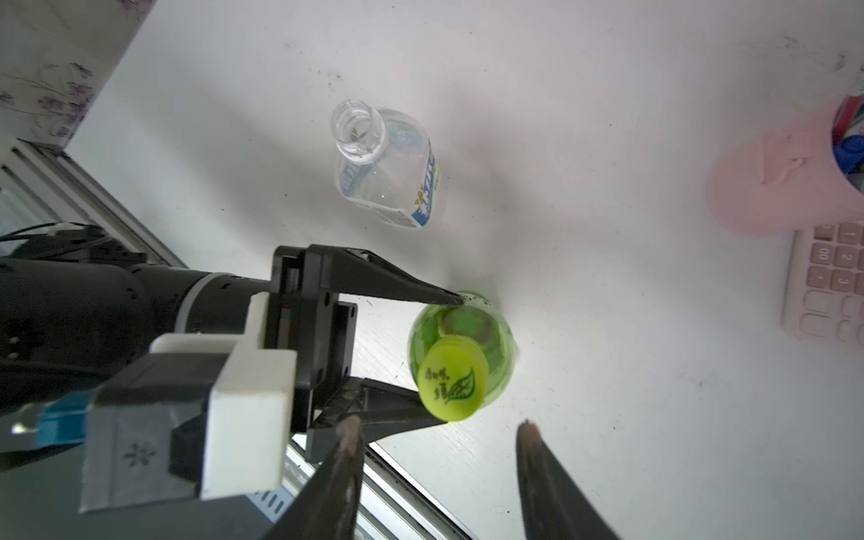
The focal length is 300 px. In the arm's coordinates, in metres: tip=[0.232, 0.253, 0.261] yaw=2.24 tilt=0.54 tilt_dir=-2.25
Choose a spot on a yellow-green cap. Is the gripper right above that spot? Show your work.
Yellow-green cap: at (451, 385)
Going straight down, the gripper lands at: (465, 331)
Error right in the picture ≈ 0.002 m
Error up in the picture ≈ 0.007 m, after correcting for the viewing angle (in raw pixels, the point is below the landing spot)
Picture right, in the arm's axes = (cos(yaw), sin(yaw)) = (cos(2.24), sin(2.24)) = (-0.620, 0.784)
Picture up, in the arm's axes = (-sin(yaw), cos(yaw)) = (-0.784, -0.620)
Move = error right × picture right + error up × picture up = 0.002 × (-0.620, 0.784) + 0.007 × (-0.784, -0.620) = (-0.007, -0.003) m
Goal = tip + move = (0.232, 0.253) + (-0.007, -0.003) = (0.225, 0.250) m
Length of the move = √((-0.007)² + (-0.003)²) = 0.008 m
Lined up (within 0.02 m)? 0.008 < 0.02, so yes
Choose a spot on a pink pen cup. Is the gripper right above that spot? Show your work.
Pink pen cup: at (786, 183)
Going straight down, the gripper lands at: (465, 331)
Error right in the picture ≈ 0.269 m
Error up in the picture ≈ 0.130 m
Picture right, in the arm's axes = (cos(yaw), sin(yaw)) = (cos(2.24), sin(2.24)) = (-0.620, 0.784)
Picture up, in the arm's axes = (-sin(yaw), cos(yaw)) = (-0.784, -0.620)
Move = error right × picture right + error up × picture up = 0.269 × (-0.620, 0.784) + 0.130 × (-0.784, -0.620) = (-0.269, 0.130) m
Goal = tip + move = (0.232, 0.253) + (-0.269, 0.130) = (-0.037, 0.383) m
Length of the move = √((-0.269)² + 0.130²) = 0.299 m
Lined up (within 0.02 m)? 0.299 ≥ 0.02, so no
